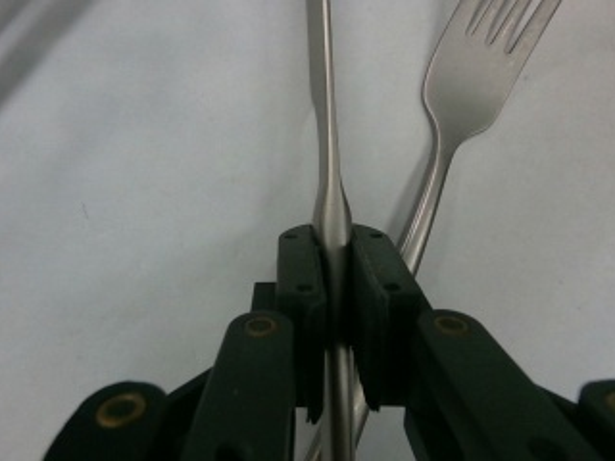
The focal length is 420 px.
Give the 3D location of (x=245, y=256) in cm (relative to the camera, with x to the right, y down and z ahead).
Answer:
(-1.6, 0.7, 10.9)

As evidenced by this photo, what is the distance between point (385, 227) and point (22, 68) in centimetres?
10.2

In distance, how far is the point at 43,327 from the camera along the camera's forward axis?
104mm

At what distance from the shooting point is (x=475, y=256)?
4.58 inches

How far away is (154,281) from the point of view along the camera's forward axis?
107mm

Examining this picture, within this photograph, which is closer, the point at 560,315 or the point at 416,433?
the point at 416,433

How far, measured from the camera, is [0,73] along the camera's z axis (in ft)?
0.334

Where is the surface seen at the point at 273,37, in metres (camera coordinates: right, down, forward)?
(-0.009, -0.051, 0.110)

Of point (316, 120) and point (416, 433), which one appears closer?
point (416, 433)

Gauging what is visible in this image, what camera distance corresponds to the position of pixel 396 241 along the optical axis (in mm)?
114

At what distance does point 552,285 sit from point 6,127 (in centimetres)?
15.2

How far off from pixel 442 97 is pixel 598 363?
0.088 metres

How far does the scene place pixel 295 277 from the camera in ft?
0.260

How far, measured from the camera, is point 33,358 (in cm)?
10.4

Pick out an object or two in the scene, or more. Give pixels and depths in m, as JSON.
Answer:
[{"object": "slim metal utensil", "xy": [325, 145], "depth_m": 0.111}]

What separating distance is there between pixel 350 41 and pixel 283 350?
8.6 centimetres

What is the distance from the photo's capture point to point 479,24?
0.116 m
